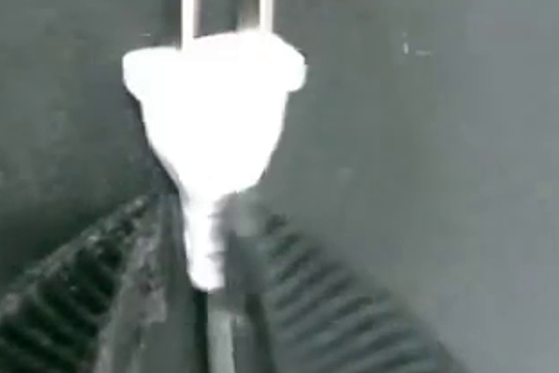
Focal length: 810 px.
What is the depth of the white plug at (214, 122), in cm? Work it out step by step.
Actual size ≈ 2.2 cm
Edge pixels: (149, 142), (285, 102)
Size in the image = sqrt((285 - 149)^2 + (142 - 102)^2) = 142 px
Distance from the camera = focal length * actual size / size in the image = 810 * 2.2 / 142 = 12.5 cm
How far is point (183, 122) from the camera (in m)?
0.120
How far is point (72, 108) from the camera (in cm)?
11.3
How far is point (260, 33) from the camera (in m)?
0.126
